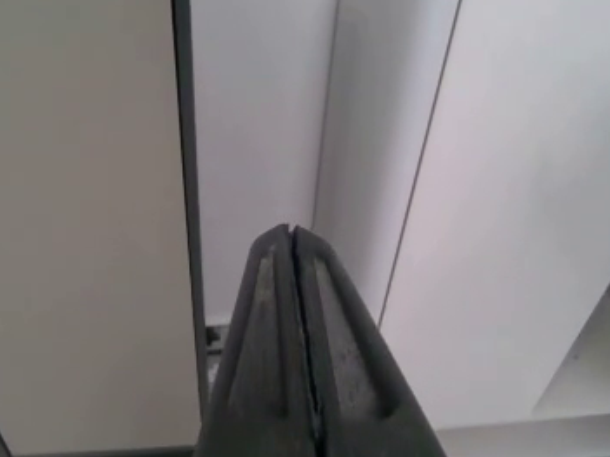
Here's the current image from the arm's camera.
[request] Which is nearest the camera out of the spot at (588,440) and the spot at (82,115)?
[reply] the spot at (82,115)
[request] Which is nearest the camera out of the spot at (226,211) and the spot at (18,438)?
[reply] the spot at (18,438)
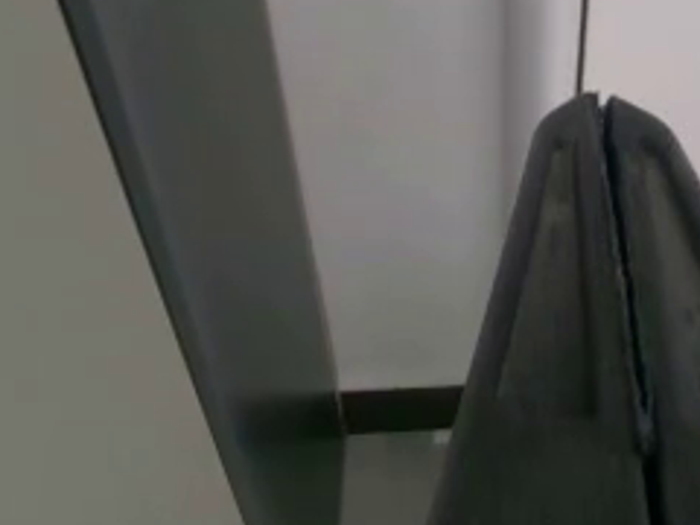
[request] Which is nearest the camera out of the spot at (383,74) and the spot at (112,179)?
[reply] the spot at (112,179)
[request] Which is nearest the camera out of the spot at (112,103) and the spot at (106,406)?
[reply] the spot at (112,103)
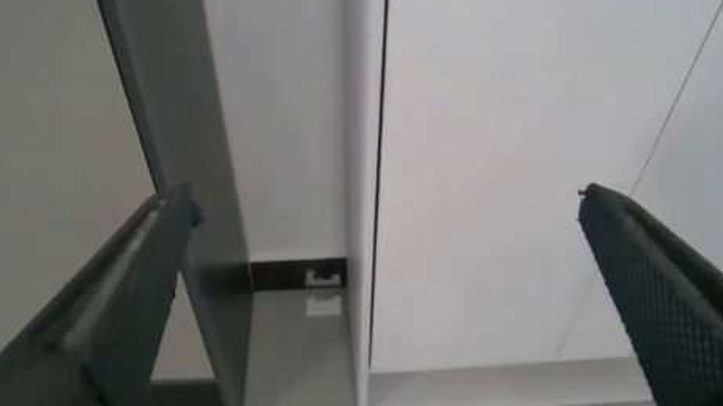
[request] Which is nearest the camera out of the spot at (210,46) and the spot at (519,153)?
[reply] the spot at (519,153)
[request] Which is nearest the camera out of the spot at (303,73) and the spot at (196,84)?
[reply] the spot at (196,84)
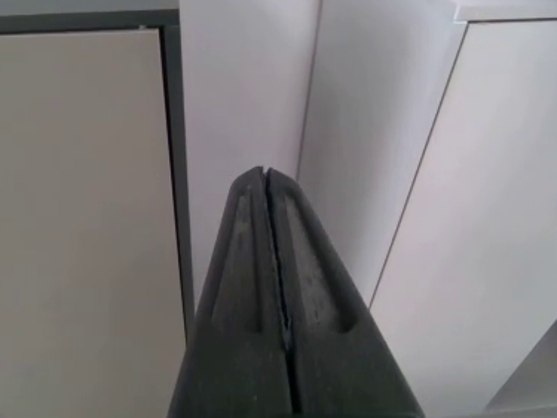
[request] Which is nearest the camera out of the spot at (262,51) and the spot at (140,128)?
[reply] the spot at (140,128)
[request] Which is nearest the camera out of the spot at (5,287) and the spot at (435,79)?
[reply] the spot at (435,79)
